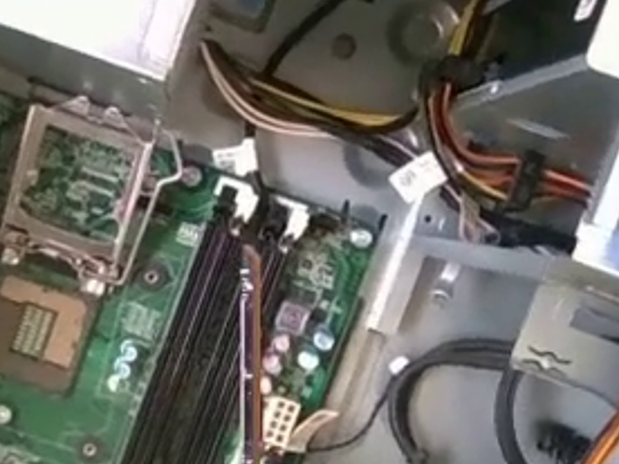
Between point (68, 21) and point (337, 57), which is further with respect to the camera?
point (337, 57)

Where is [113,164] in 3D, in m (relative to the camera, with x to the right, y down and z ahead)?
(-0.078, -0.027, 0.347)

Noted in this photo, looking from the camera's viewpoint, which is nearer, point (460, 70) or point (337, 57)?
point (460, 70)

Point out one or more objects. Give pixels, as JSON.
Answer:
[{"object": "ram", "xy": [250, 395]}]

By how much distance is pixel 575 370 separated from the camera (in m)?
0.331

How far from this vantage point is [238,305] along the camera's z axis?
1.149 ft

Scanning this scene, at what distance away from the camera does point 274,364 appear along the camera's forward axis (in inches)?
14.13

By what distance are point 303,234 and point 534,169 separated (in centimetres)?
9.0

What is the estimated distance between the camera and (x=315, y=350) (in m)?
0.360

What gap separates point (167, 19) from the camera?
0.682 feet

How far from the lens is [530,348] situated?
32.8 centimetres

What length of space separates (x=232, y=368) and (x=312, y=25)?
0.465 feet

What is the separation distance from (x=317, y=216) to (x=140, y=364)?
9.3 cm

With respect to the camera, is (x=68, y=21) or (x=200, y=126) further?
(x=200, y=126)

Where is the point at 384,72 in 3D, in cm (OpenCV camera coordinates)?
(2.9, -6.5, 37.1)

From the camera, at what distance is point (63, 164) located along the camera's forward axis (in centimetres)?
34.4

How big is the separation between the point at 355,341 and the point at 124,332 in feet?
0.314

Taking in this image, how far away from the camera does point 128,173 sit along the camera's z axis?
0.329 m
